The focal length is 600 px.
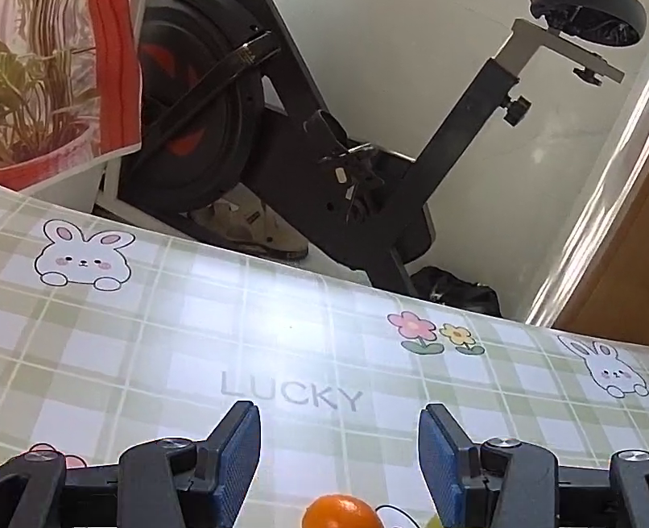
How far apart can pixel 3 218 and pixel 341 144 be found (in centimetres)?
55.8

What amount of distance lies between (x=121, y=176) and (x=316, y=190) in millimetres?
435

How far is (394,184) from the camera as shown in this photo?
109.3 centimetres

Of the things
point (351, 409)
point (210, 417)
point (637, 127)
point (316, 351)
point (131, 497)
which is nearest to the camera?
point (131, 497)

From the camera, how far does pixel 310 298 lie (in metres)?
0.457

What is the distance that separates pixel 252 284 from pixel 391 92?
0.992 metres

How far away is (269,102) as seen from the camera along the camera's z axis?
115.7 cm

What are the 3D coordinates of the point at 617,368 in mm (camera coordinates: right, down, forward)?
(269, 96, 504)

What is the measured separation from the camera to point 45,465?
8.7 cm

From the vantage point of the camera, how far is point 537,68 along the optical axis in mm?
1179

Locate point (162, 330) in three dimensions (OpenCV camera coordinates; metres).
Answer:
(-0.104, 0.042, 0.375)

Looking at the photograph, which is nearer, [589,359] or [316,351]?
[316,351]

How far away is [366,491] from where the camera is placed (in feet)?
1.034

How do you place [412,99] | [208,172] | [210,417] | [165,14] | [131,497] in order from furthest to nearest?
[412,99] > [208,172] > [165,14] > [210,417] > [131,497]

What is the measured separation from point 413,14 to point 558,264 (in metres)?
0.616

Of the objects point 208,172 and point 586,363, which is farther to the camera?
point 208,172

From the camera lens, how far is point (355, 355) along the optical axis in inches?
16.26

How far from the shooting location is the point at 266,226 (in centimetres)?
130.7

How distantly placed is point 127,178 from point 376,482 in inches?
42.36

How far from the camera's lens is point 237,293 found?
43.4 cm

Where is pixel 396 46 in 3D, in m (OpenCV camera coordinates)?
(0.159, -0.485, 1.280)

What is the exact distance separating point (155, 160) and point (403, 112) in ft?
1.840

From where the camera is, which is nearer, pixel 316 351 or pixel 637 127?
pixel 316 351
